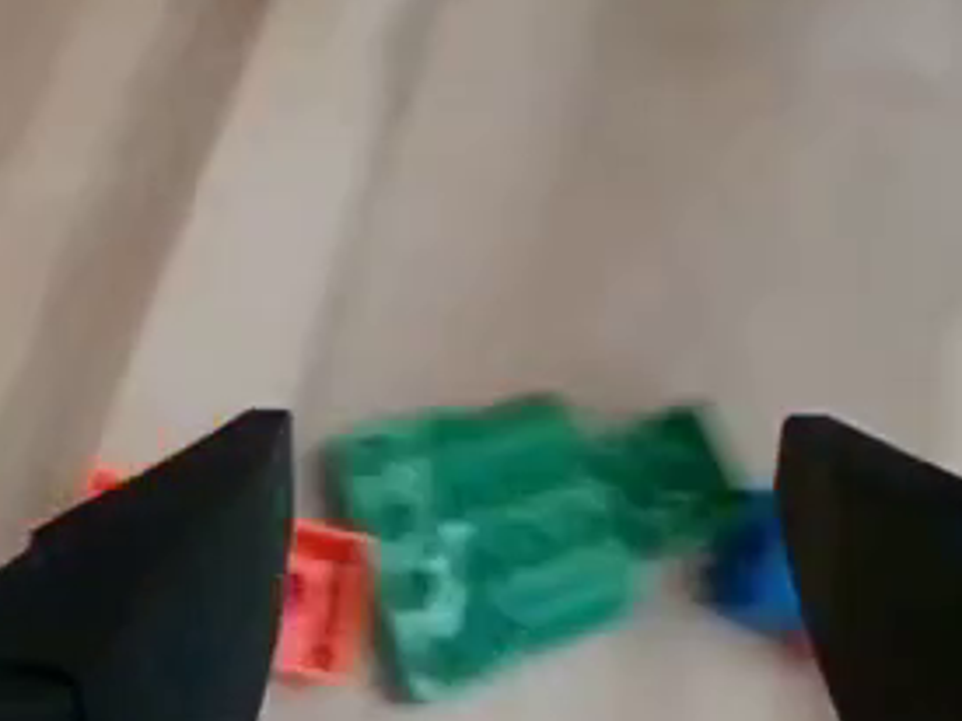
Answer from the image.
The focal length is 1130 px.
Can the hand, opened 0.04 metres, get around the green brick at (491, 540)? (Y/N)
N
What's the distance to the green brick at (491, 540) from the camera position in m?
0.268 metres
